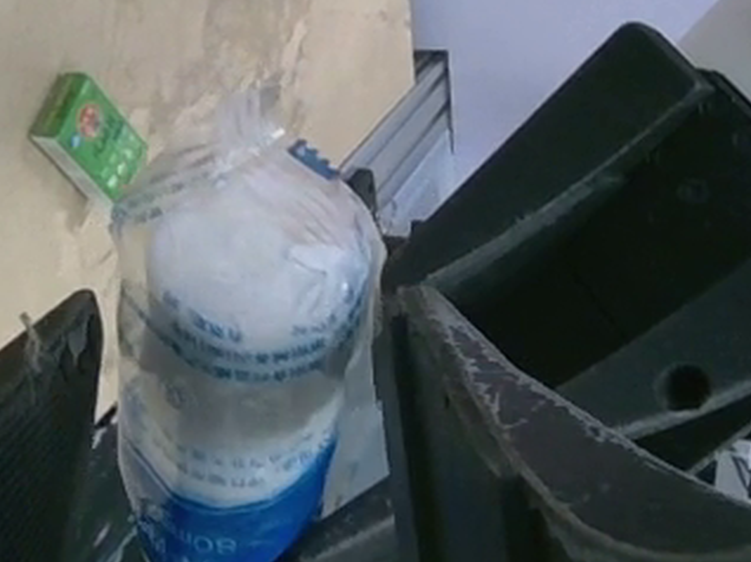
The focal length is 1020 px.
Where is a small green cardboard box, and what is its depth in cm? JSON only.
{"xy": [86, 135], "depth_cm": 43.9}
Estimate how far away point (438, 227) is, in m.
0.200
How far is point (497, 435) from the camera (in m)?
0.094
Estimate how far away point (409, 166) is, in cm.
85.7
